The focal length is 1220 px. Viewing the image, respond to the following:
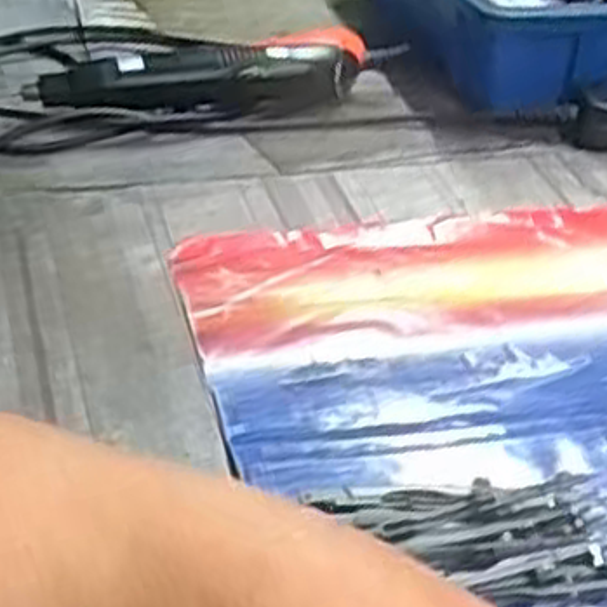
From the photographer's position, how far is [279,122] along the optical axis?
77.0 centimetres

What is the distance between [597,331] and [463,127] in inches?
8.38

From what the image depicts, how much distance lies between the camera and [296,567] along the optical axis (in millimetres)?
234

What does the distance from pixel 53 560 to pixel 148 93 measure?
0.548 metres

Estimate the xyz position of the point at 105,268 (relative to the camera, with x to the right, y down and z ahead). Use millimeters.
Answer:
(-99, -17, 621)

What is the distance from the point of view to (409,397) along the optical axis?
54.8 centimetres

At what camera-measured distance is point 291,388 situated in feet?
1.793

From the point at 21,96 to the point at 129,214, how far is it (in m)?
0.141

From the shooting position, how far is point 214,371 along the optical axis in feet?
1.838

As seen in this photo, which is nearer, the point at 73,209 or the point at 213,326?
the point at 213,326

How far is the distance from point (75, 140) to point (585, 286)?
1.016ft

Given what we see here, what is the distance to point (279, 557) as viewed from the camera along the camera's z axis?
9.27 inches

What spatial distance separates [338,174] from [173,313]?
172mm

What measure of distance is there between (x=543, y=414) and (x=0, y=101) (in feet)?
1.315

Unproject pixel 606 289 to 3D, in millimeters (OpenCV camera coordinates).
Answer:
(158, -7, 628)

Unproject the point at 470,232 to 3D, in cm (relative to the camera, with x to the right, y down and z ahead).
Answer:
(9.2, -3.9, 66.9)

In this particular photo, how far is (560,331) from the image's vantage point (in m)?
0.594

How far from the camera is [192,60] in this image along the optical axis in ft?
2.503

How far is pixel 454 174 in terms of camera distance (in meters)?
0.734
